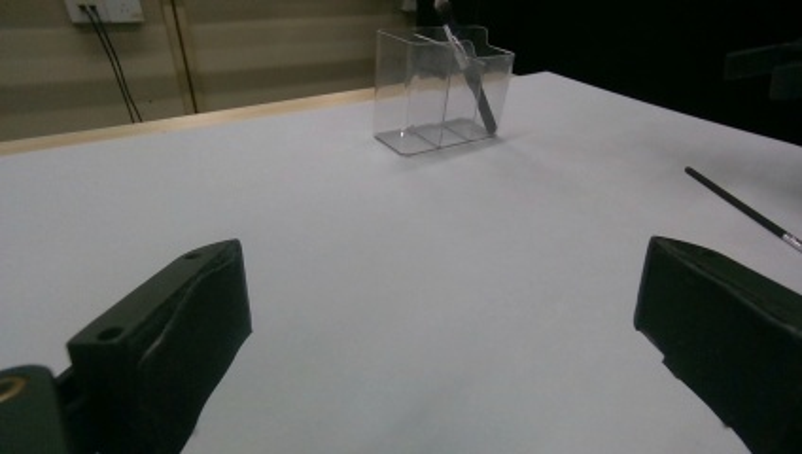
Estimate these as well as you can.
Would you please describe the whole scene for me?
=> Two dark gripper jaws reach in from the lower left and lower right over a white tabletop. Towards the back stands a clear, divided container with a slim brush-like item leaning in it, and another thin dark stick-like item lies on the table at the right. Behind the table there is a beige wall with a socket and cables on the left, and a dark area on the right.
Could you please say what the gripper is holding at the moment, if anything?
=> The gripper isn't holding anything; its jaws are open with nothing between them.
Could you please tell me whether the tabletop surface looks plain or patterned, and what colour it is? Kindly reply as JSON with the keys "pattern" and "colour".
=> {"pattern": "plain", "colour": "white"}
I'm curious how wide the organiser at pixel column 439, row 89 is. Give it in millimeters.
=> 133 mm
